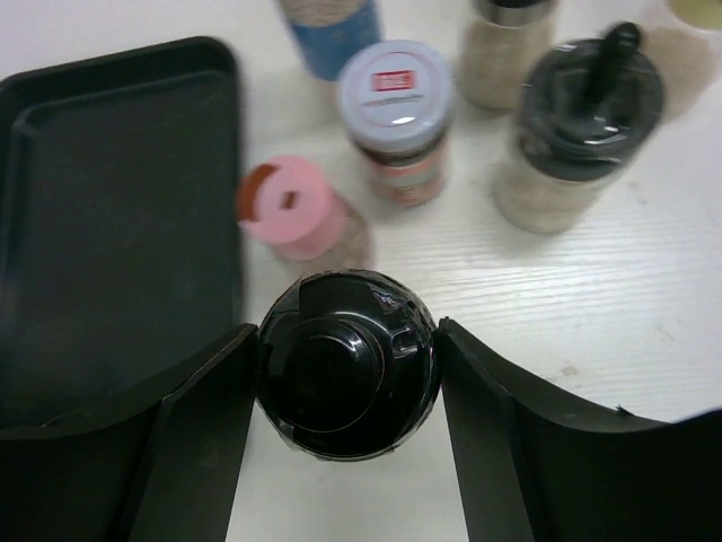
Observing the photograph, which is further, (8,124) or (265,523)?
(8,124)

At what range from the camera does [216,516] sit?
0.105 meters

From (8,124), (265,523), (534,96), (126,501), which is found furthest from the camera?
(8,124)

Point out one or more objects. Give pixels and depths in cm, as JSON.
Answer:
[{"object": "pink-capped bottle", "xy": [292, 212], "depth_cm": 21.3}, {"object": "red label", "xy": [395, 96], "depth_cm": 23.0}, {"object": "black-capped bottle", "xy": [343, 384], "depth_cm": 11.5}, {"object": "black-capped tan jar", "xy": [581, 106], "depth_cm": 19.3}, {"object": "blue-labelled bottle", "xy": [328, 19], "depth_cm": 24.9}]

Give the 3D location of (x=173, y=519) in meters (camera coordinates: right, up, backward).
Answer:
(-0.036, -0.046, -0.083)

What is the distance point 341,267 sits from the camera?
0.881ft

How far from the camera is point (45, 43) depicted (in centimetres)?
41.3

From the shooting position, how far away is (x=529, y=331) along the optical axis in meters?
0.285

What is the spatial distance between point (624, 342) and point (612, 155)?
13.6 cm

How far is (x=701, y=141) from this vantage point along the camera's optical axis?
29.1cm

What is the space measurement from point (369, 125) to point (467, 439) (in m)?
0.171

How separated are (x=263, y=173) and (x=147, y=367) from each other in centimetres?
19.3

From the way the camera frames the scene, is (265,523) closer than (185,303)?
Yes

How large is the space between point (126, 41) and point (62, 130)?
99mm

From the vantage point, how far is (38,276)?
1.176 ft

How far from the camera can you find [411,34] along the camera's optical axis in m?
0.346

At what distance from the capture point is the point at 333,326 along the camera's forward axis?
0.384 ft

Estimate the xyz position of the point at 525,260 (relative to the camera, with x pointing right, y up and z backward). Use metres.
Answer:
(0.108, 0.010, -0.295)
